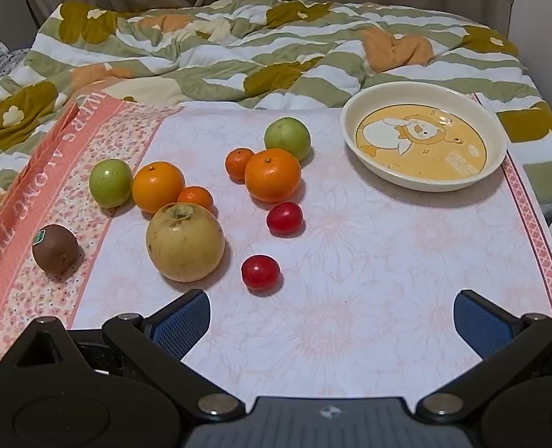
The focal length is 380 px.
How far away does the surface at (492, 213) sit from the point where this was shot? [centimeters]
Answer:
Roughly 36.2 cm.
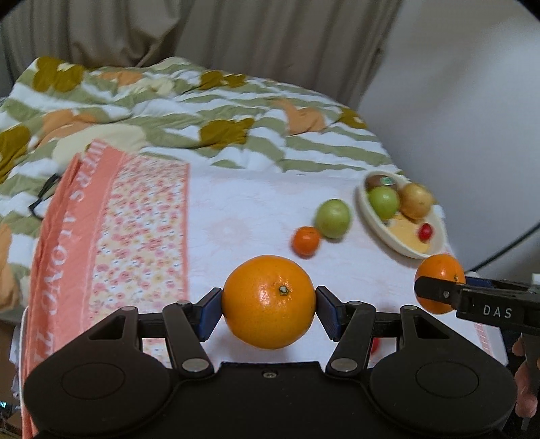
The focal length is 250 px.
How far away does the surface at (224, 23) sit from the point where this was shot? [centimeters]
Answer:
Roughly 93.2 cm.
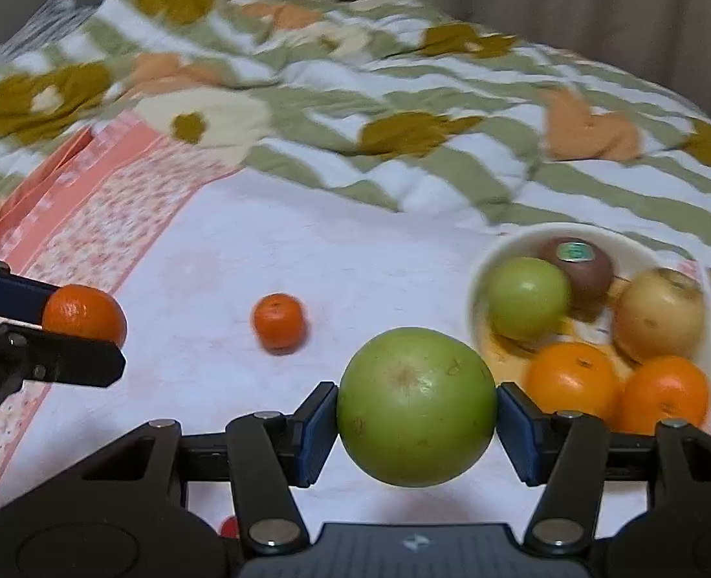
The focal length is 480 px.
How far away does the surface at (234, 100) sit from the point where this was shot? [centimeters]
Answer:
Roughly 79.6 cm.
